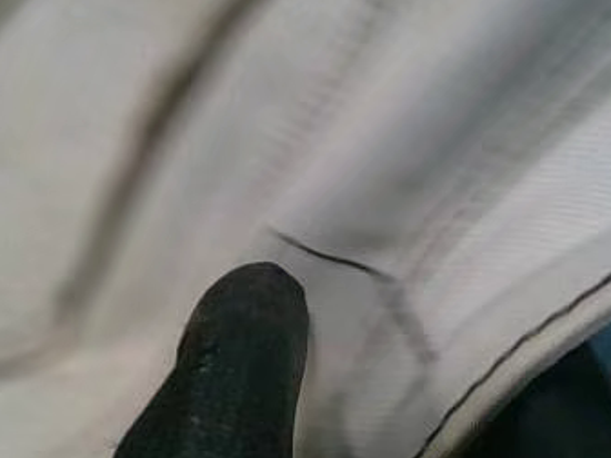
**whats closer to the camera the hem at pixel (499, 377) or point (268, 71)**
The hem at pixel (499, 377) is closer.

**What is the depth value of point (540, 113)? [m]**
Point (540, 113) sits about 0.088 meters away.

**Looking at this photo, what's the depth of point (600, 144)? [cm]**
It's roughly 8.3 centimeters from the lens.

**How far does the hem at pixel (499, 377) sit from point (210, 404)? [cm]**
My estimate is 2.7 centimeters.

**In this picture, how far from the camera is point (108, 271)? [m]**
Roughly 0.133 meters.

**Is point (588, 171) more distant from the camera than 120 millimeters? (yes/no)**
no

